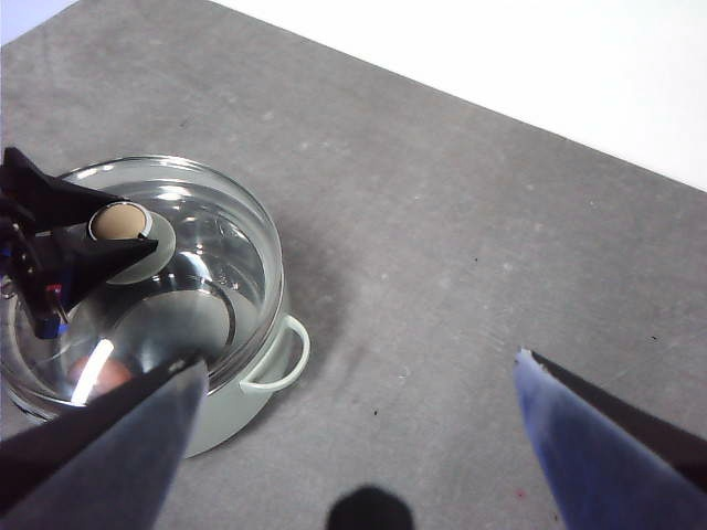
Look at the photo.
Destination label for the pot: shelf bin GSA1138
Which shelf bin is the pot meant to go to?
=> Shelf bin GSA1138
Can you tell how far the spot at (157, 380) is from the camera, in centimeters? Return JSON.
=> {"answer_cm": 10.4}
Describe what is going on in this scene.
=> A pale pot with a clear glass lid is on a grey surface at the left of the view. A black robotic gripper reaches in from the left edge to the knob of the lid. Blurry dark jaws show at the lower left and lower right, and much of the surface is empty.
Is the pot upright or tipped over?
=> The pot is upright.
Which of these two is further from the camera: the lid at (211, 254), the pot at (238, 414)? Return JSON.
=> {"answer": "lid"}
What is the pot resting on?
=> The pot is resting on a grey surface.
